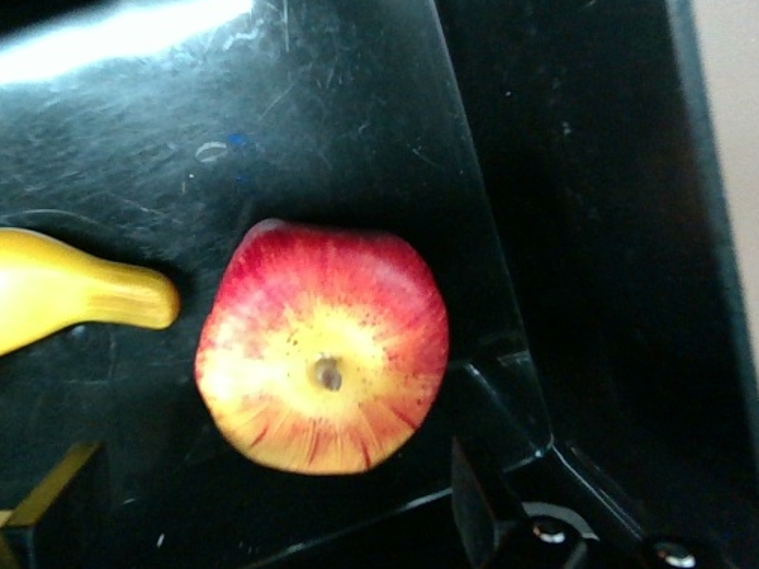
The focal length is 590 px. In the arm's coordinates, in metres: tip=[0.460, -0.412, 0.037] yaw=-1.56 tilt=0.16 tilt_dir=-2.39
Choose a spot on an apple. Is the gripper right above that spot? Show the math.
Apple: pixel (324, 348)
Where the gripper would land: (277, 378)
Gap right in the image ≈ 0.010 m
Gap up in the image ≈ 0.038 m
Image right, in the arm's axes = (cos(yaw), sin(yaw)) = (cos(-1.56), sin(-1.56)) = (0.011, -1.000)
Image up, in the arm's axes = (-sin(yaw), cos(yaw)) = (1.000, 0.011)
Move = gap right · image right + gap up · image up = 0.010 · (0.011, -1.000) + 0.038 · (1.000, 0.011) = (0.038, -0.010) m
Target = tip + move = (0.460, -0.412) + (0.038, -0.010) = (0.498, -0.422) m
Distance to move = √(0.038² + (-0.010)²) = 0.039 m
Lined up (within 0.02 m)? 0.039 ≥ 0.02, so no
